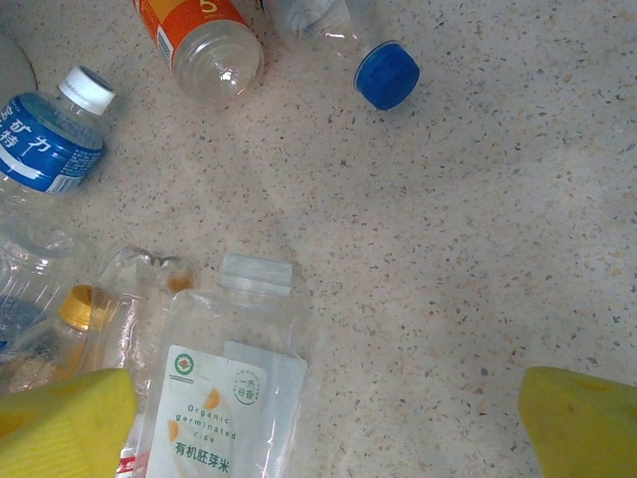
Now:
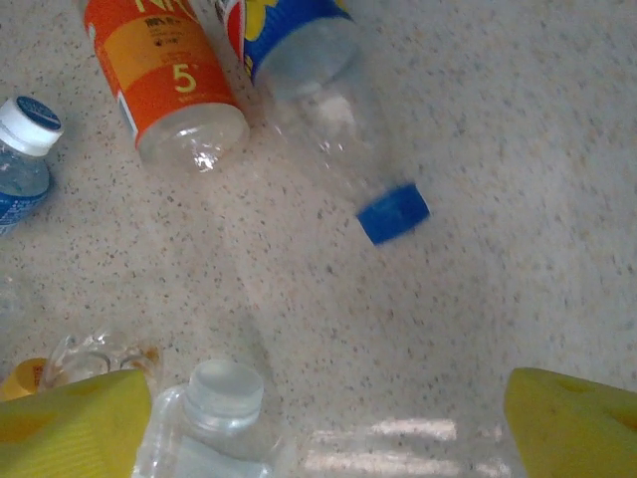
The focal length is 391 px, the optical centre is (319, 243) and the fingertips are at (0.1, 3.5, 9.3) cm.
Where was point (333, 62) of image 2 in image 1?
out of view
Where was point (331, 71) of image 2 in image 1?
out of view
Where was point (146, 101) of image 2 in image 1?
[179, 22]
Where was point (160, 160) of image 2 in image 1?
[192, 88]
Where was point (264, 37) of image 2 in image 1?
out of view
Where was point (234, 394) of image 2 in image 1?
[264, 261]
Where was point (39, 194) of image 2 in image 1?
[95, 149]
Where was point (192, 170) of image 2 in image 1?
[219, 109]
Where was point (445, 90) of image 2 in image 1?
out of view
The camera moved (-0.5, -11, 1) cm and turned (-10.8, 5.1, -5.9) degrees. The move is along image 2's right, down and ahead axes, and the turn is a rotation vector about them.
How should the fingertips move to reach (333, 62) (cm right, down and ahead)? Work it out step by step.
Same point in image 1: out of view, so can't triangulate
Depth by eye ≈ 16.3 cm
Right of the camera = (x - centre x) · depth / focal length = (333 - 319) · 16.3 / 391 = 0.6 cm
Down from the camera = (y - centre y) · depth / focal length = (62 - 243) · 16.3 / 391 = -7.5 cm
From the fingertips = (right, down, depth) - fingertips = (0.6, -7.5, 16.3) - (0.1, 3.5, 9.3) = (0.5, -11.0, 7.0) cm
Between the fingers? no
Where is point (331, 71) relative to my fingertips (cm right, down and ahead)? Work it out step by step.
Same point in image 1: out of view, so can't triangulate
Depth by eye ≈ 16.3 cm
Right of the camera = (x - centre x) · depth / focal length = (331 - 319) · 16.3 / 391 = 0.5 cm
Down from the camera = (y - centre y) · depth / focal length = (71 - 243) · 16.3 / 391 = -7.2 cm
From the fingertips = (right, down, depth) - fingertips = (0.5, -7.2, 16.3) - (0.1, 3.5, 9.3) = (0.4, -10.7, 7.0) cm
Between the fingers? no
